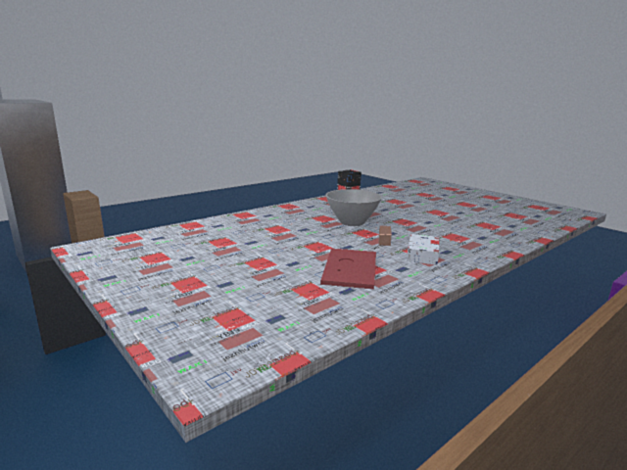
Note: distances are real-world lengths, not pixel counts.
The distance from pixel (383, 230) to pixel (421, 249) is 164 millimeters.
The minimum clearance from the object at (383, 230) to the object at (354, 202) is 71 millimeters.
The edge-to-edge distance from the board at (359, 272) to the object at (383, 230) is 80 millimeters.
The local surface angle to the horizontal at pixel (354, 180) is 90°.
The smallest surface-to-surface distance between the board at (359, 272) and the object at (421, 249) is 77 millimeters.
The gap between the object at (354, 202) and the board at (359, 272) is 199 millimeters.
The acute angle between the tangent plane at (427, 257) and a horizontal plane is 90°.
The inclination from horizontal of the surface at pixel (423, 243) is 0°.
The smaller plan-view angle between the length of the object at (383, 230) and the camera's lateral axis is 82°.
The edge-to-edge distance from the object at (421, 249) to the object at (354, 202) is 169 millimeters.
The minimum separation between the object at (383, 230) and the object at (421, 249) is 50 millimeters.
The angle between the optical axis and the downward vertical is 71°.
